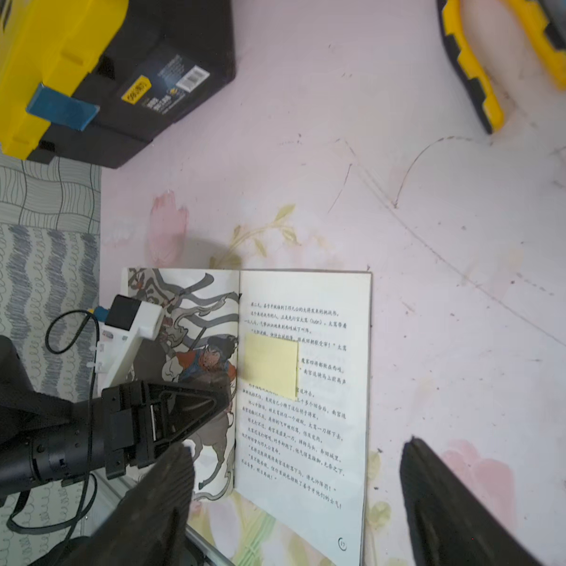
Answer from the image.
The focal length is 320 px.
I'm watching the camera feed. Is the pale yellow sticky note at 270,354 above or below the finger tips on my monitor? In the photo, the pale yellow sticky note at 270,354 is above the finger tips.
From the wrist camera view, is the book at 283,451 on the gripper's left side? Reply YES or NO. YES
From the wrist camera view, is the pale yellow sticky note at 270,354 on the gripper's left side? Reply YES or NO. YES
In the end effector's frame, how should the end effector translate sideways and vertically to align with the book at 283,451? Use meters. You'd move 0.011m to the left and 0.195m down.
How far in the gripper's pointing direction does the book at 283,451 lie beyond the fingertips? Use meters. Estimated 0.147m.
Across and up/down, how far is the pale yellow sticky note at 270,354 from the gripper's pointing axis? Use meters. Move 0.025m to the left and 0.125m down.
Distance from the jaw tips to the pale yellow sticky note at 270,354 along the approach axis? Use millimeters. 198mm from the fingertips.
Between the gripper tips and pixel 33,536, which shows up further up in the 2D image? In the 2D image, the gripper tips appear further up.
